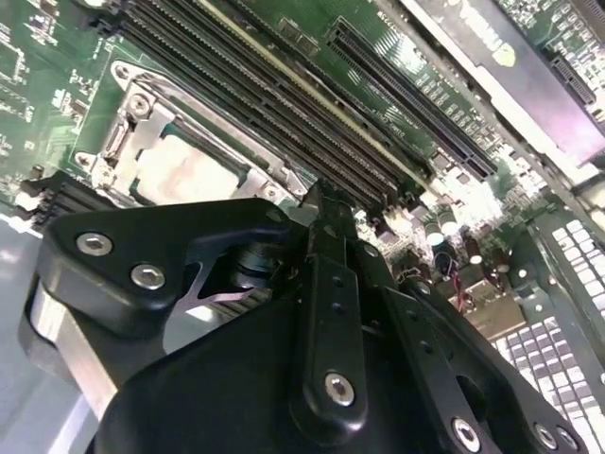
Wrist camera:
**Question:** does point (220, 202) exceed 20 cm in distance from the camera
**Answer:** no

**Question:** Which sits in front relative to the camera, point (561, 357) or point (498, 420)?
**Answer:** point (498, 420)

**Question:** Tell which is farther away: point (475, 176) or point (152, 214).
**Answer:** point (475, 176)

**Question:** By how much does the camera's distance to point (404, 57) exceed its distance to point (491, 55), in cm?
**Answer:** 6.7 cm

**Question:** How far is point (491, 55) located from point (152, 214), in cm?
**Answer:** 8.0 cm

